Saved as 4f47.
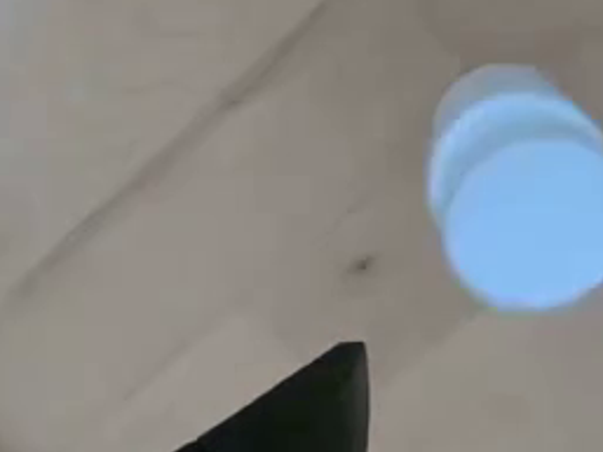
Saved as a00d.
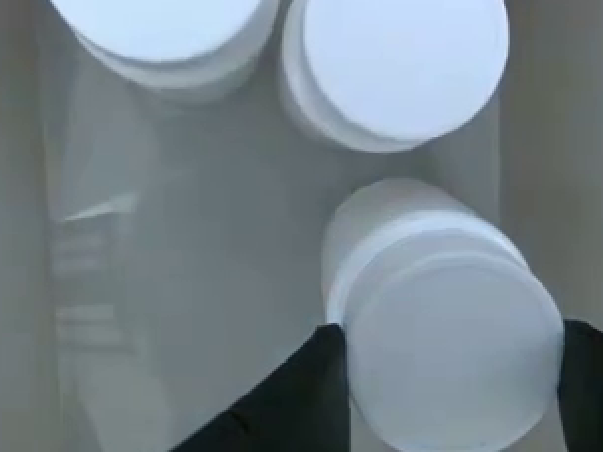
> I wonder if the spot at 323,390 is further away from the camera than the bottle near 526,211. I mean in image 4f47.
nope
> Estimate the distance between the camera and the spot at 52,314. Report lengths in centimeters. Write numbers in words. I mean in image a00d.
eighteen centimetres
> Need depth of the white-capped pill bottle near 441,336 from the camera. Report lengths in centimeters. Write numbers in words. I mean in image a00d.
nine centimetres
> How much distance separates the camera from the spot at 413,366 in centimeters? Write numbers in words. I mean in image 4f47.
twenty-three centimetres
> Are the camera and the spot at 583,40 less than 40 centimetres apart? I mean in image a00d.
yep
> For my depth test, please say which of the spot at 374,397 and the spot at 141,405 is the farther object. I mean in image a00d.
the spot at 141,405
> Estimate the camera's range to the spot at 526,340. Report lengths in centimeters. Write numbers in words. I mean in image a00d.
nine centimetres
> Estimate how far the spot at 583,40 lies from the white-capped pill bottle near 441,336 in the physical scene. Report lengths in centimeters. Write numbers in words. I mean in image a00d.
nine centimetres
